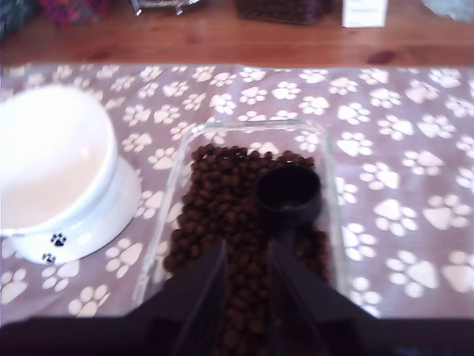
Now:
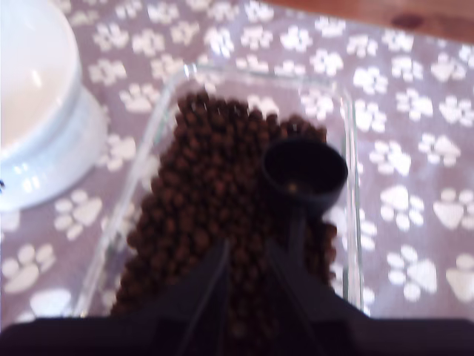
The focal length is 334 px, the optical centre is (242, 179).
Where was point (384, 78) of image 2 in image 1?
[365, 109]
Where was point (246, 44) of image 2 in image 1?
[245, 101]
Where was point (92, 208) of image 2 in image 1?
[135, 250]
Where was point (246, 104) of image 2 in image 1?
[246, 148]
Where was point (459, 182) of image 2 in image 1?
[444, 188]
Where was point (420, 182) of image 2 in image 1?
[408, 192]
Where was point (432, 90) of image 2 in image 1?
[409, 112]
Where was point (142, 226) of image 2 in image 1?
[173, 253]
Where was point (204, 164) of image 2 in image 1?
[218, 201]
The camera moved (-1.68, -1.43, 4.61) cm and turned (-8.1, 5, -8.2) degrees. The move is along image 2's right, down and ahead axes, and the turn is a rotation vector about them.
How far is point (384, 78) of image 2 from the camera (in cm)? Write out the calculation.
Same point in image 1: (365, 109)
Lens distortion: small
Corrected for the turn = (365, 109) rotated by (8.1, -5, 8.2) degrees = (349, 78)
Shift in x = 349 - 384 = -35 px
Pixels from centre = 349 - 242 = 107 px
Depth = (focal length * move right - pixels from centre * move ahead) / shift = (334 * (-1.68) - 107 * 4.61) / (-35) = (-561.12 - 493.27) / (-35) = -1054.39 / (-35) = 30.1 cm
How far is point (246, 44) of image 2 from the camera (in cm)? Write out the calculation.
Same point in image 1: (245, 101)
Lens distortion: small
Corrected for the turn = (245, 101) rotated by (8.1, -5, 8.2) degrees = (230, 48)
Shift in x = 230 - 246 = -16 px
Pixels from centre = 230 - 242 = -12 px
Depth = (focal length * move right - pixels from centre * move ahead) / shift = (334 * (-1.68) - (-12) * 4.61) / (-16) = (-561.12 - (-55.32)) / (-16) = -505.8 / (-16) = 31.6 cm
